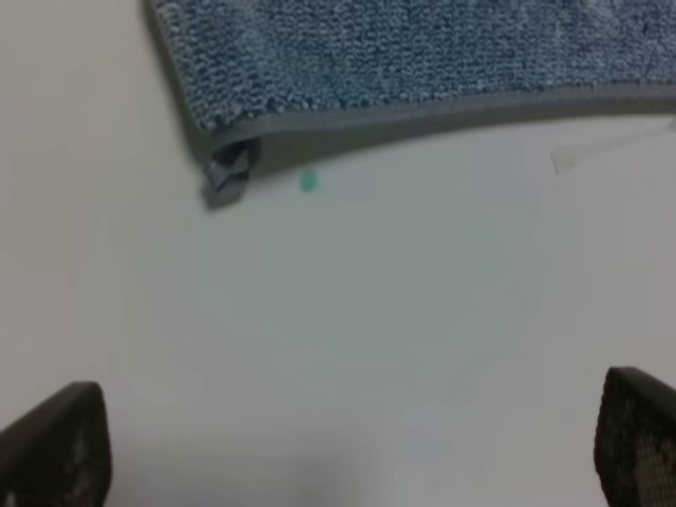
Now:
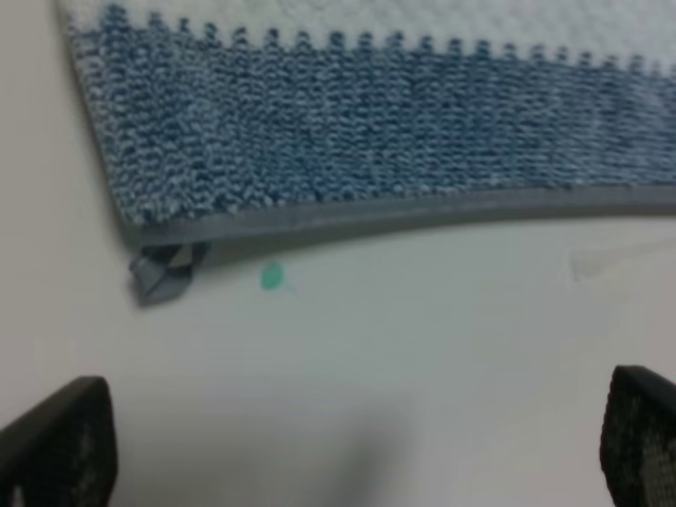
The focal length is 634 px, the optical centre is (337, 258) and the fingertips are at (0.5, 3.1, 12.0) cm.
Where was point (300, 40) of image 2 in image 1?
out of view
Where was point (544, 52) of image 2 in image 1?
out of view
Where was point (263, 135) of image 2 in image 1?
[296, 58]
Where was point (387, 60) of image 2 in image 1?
out of view
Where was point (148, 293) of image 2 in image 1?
[217, 189]
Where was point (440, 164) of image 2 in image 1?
[436, 75]
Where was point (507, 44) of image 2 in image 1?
out of view
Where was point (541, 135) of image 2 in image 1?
[515, 46]
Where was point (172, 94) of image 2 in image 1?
[230, 25]
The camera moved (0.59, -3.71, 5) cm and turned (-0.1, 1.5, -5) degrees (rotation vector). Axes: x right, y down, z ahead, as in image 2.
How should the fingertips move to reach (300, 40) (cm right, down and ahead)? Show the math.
Match in image 1: out of view, so can't triangulate
Depth ≈ 16.5 cm
Right of the camera = (x - centre x) · depth / focal length = (300 - 337) · 16.5 / 634 = -1.0 cm
Down from the camera = (y - centre y) · depth / focal length = (40 - 258) · 16.5 / 634 = -5.7 cm
Offset = (right, down, depth) - fingertips = (-1.0, -5.7, 16.5) - (0.5, 3.1, 12.0) = (-1.5, -8.8, 4.5) cm
Is that point where the fingertips would close? no
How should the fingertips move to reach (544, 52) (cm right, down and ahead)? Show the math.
Match in image 1: out of view, so can't triangulate
Depth ≈ 18.6 cm
Right of the camera = (x - centre x) · depth / focal length = (544 - 337) · 18.6 / 634 = 6.1 cm
Down from the camera = (y - centre y) · depth / focal length = (52 - 258) · 18.6 / 634 = -6.0 cm
Offset = (right, down, depth) - fingertips = (6.1, -6.0, 18.6) - (0.5, 3.1, 12.0) = (5.6, -9.1, 6.6) cm
Is that point where the fingertips would close? no
